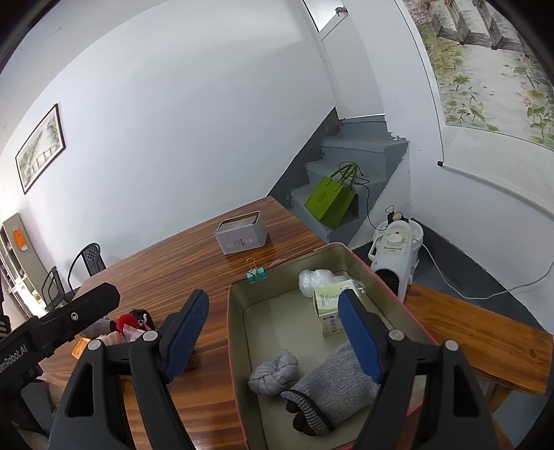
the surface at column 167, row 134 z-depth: 1.55 m
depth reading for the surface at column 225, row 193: 1.88 m
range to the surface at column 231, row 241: 0.48 m
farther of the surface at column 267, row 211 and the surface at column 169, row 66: The surface at column 169, row 66
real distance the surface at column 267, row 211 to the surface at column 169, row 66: 1.79 m
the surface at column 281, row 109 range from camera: 1.65 m
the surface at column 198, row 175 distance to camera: 1.77 m
